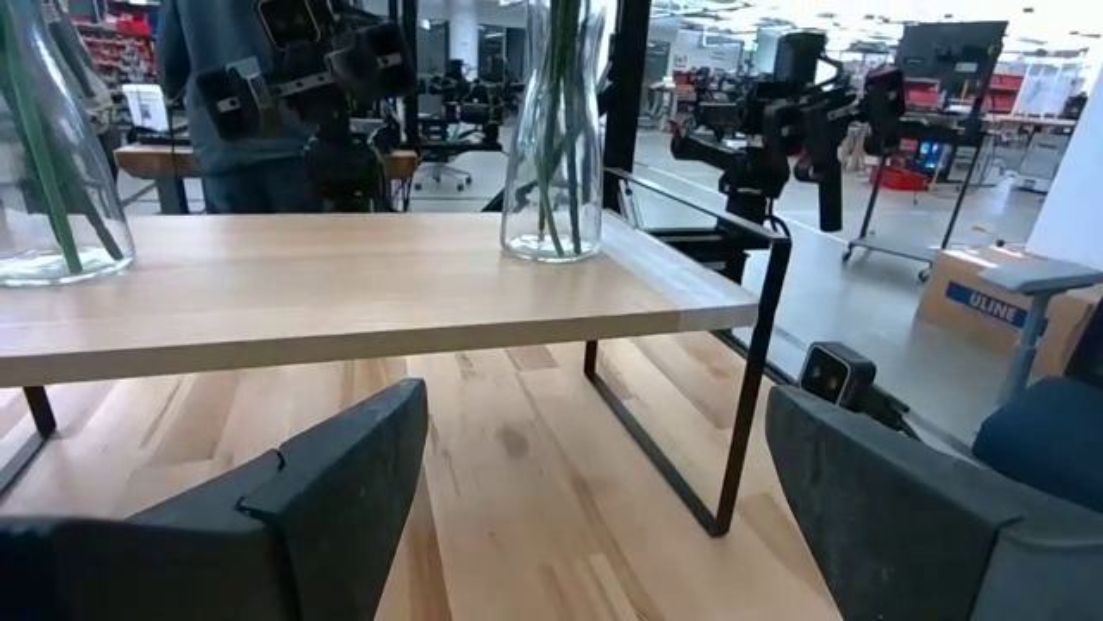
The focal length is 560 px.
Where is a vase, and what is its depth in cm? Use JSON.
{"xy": [554, 173], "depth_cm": 30.1}
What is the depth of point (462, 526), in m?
0.313
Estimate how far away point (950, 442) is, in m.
1.985
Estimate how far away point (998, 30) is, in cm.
286.3
